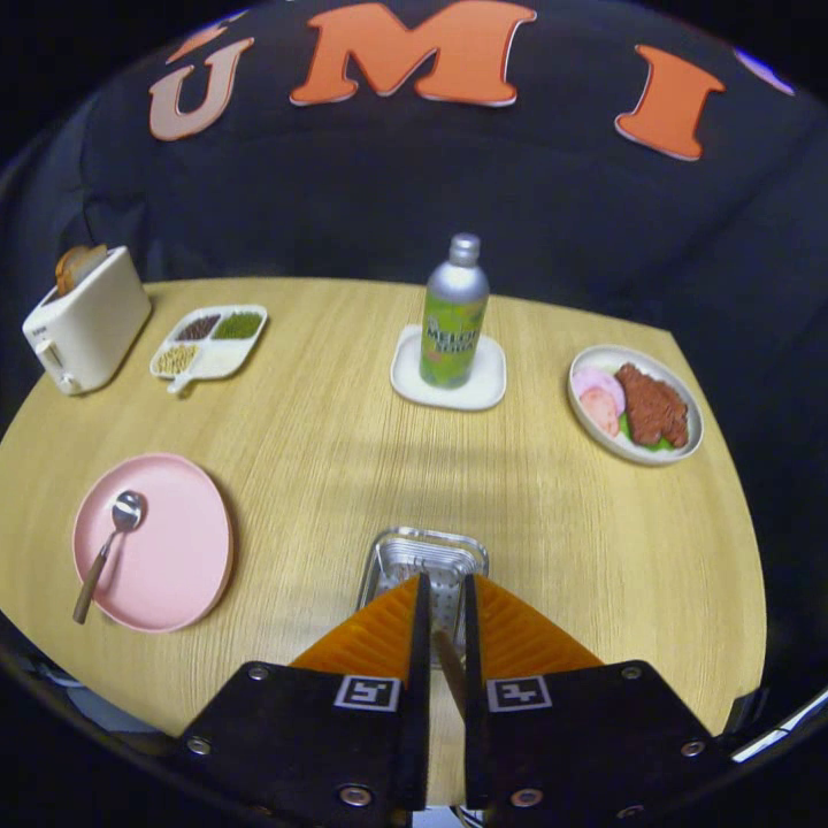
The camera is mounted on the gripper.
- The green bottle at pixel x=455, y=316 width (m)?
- The real width of the green bottle at pixel x=455, y=316 is roughly 0.059 metres.
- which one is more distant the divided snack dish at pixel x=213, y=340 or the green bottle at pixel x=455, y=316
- Between the divided snack dish at pixel x=213, y=340 and the green bottle at pixel x=455, y=316, the one lying at greater depth is the divided snack dish.
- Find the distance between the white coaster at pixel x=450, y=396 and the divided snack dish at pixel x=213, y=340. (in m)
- A straight line from the white coaster at pixel x=450, y=396 to the divided snack dish at pixel x=213, y=340 would be 0.344 metres long.
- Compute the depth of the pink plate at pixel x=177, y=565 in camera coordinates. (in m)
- The image puts the pink plate at pixel x=177, y=565 at a depth of 0.264 metres.
